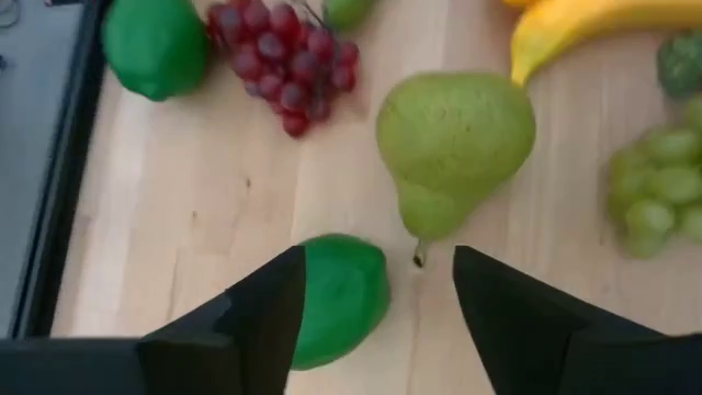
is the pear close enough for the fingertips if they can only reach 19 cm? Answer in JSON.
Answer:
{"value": true}
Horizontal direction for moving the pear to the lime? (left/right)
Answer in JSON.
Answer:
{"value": "left"}
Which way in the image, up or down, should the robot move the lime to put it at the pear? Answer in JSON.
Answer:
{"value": "up"}
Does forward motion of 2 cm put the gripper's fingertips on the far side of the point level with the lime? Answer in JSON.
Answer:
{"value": false}
